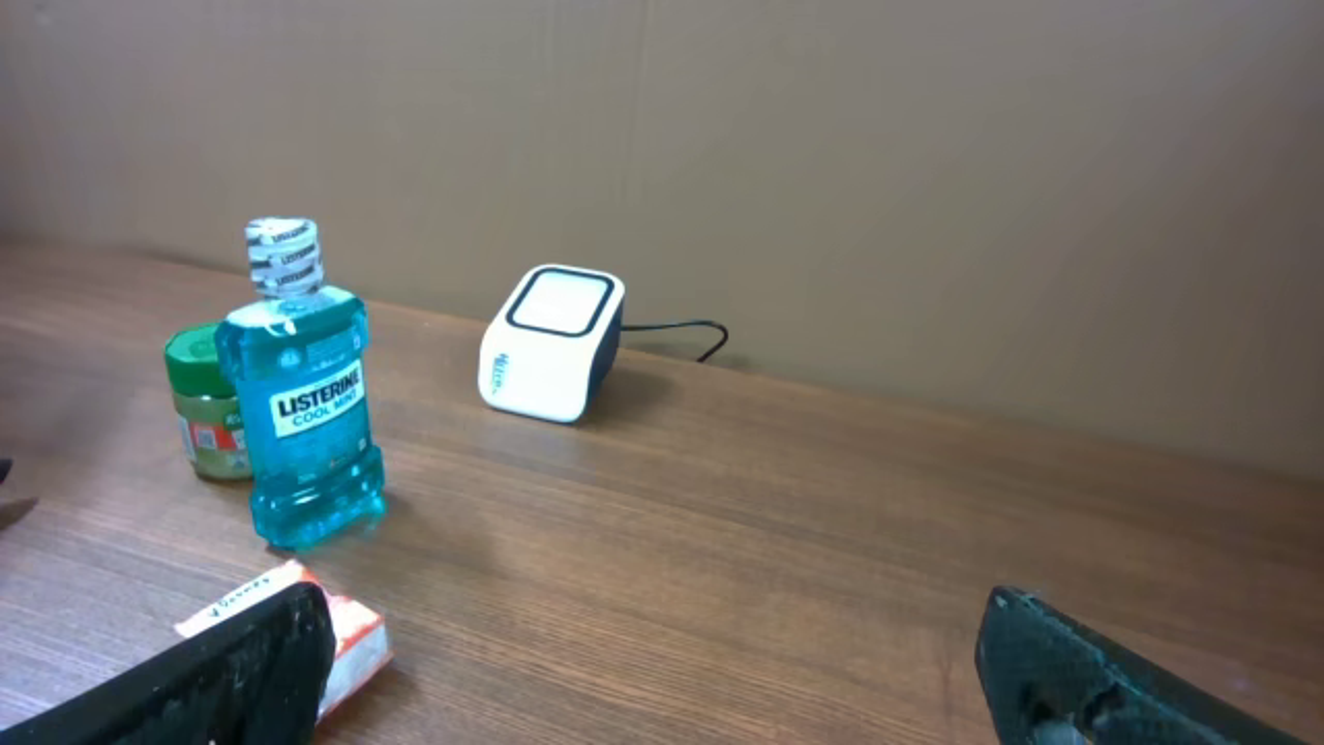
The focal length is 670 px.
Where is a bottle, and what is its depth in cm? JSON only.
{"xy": [292, 340], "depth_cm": 32.4}
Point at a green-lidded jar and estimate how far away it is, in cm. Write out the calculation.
Pixel: (203, 394)
Opposite edges: (187, 329), (224, 479)
Size in the image = √((224 − 187)² + (479 − 329)²) = 154 px
True size ≈ 9.4 cm
Distance = focal length × true size / size in the image = 670 × 9.4 / 154 = 40.9 cm
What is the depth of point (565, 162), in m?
0.632
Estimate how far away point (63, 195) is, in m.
0.799
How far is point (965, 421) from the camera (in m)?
0.591
